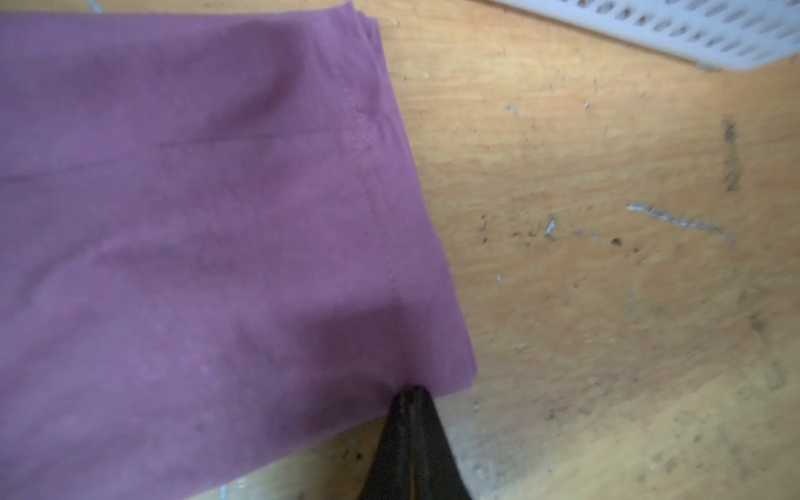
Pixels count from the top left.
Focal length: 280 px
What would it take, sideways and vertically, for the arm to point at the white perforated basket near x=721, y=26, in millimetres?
150 to the right, then 117 up
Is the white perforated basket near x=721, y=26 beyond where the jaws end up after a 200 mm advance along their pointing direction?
No
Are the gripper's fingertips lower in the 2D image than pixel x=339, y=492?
No
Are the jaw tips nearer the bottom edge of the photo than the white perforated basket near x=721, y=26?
Yes
